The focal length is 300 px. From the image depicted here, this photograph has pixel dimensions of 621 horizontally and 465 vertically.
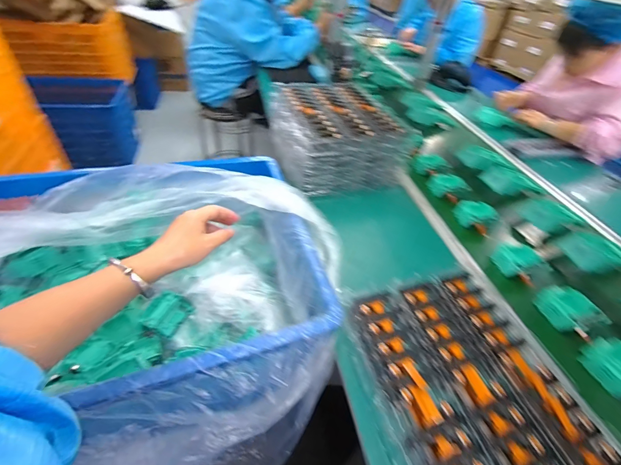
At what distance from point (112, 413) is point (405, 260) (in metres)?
0.668

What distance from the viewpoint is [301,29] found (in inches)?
59.71

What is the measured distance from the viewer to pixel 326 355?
0.466m

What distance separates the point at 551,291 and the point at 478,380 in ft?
0.902

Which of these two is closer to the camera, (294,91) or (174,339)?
(174,339)

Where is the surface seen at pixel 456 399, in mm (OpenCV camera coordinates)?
(194, 222, 389)

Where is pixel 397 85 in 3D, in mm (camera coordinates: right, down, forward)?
(419, -703, 1423)

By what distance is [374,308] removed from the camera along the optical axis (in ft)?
1.580

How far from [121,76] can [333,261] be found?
2449 mm

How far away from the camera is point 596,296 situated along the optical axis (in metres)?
0.616

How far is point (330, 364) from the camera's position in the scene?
46.6 centimetres

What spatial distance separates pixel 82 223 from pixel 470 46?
2244 mm

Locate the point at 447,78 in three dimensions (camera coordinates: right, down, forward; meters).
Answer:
(0.755, -0.842, 1.614)

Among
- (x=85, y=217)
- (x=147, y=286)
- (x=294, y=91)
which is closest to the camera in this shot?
(x=147, y=286)

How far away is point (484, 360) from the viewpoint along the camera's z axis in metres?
0.424

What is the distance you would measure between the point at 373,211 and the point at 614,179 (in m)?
0.880

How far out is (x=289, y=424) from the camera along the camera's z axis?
1.507 ft

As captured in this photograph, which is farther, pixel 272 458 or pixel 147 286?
pixel 272 458

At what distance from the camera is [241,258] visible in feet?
2.233

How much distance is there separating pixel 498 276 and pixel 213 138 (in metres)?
1.986

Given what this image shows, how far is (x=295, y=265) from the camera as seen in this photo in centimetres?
55.1

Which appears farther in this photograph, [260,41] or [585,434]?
[260,41]

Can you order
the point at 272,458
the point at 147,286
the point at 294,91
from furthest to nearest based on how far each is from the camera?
the point at 294,91
the point at 272,458
the point at 147,286
